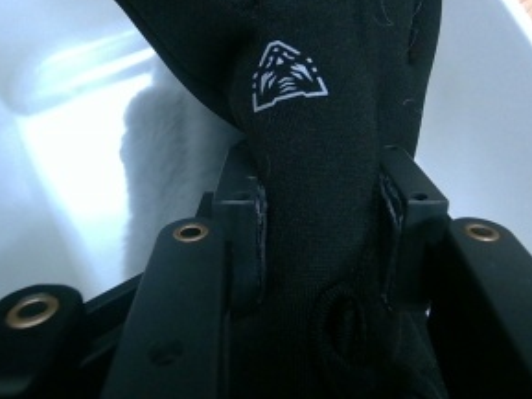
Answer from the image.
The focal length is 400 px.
(1) Width of the small white logo located at (288, 76) please.
Solution: 1.6 centimeters
(2) How far off is the glove located at (319, 142) from whoever took this picture?
A: 17.0 centimeters
B: 8.9 centimeters
C: 2.4 centimeters
D: 4.7 centimeters
Solution: B: 8.9 centimeters
